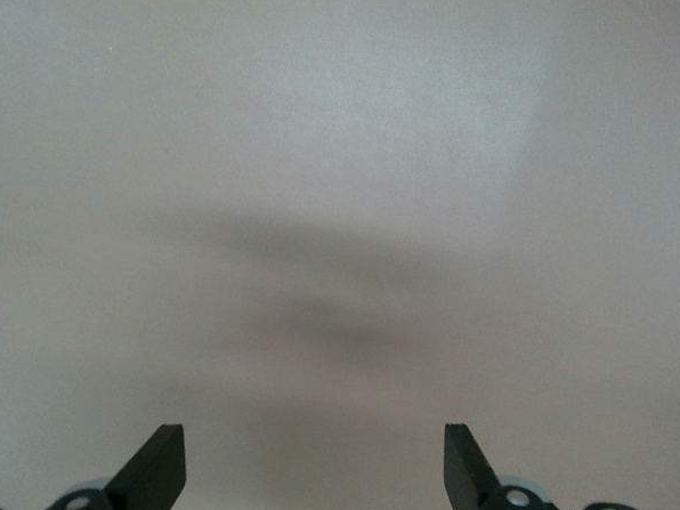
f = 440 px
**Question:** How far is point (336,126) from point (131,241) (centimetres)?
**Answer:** About 22.8 cm.

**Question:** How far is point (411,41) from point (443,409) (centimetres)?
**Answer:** About 35.5 cm.

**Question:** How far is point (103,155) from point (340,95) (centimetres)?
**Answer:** About 23.1 cm.

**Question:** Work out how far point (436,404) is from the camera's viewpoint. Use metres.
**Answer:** About 0.453 m.

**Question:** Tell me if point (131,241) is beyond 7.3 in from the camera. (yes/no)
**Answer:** Yes.

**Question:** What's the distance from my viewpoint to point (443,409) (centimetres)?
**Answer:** About 45.4 cm.

